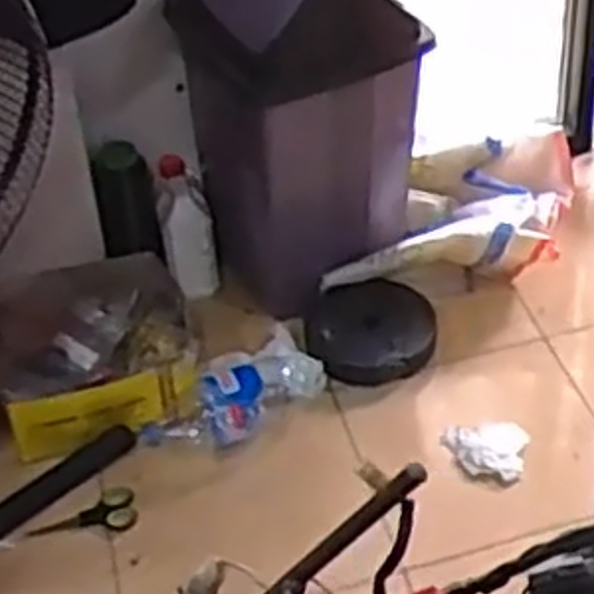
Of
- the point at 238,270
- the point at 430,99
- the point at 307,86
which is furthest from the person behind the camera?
the point at 430,99

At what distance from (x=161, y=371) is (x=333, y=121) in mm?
384

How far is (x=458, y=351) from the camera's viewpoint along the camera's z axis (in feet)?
5.643

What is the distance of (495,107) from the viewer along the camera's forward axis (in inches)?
86.36

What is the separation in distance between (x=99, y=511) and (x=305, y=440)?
0.269 metres

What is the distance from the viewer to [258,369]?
1.503 metres

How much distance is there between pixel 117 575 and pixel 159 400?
0.217 metres

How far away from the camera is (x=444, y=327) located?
1.696m

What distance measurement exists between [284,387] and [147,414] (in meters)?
0.175

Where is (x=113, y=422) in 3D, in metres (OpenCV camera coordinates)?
(-0.227, 0.156, 1.508)

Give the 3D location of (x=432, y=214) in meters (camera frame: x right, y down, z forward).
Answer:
(0.203, -0.123, 1.735)

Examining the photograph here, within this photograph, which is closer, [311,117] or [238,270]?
[311,117]

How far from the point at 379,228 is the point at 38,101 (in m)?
0.794

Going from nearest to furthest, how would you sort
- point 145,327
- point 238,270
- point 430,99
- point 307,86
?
1. point 307,86
2. point 145,327
3. point 238,270
4. point 430,99

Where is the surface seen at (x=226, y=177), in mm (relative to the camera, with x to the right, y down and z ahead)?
(-102, -175, 1713)

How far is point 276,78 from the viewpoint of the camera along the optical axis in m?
1.389

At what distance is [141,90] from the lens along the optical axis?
5.267ft

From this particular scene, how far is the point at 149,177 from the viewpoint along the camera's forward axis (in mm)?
1652

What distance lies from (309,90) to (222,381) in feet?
1.241

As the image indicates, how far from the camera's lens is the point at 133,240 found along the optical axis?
1699 mm

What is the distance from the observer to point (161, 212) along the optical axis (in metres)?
1.679

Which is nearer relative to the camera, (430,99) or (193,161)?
(193,161)
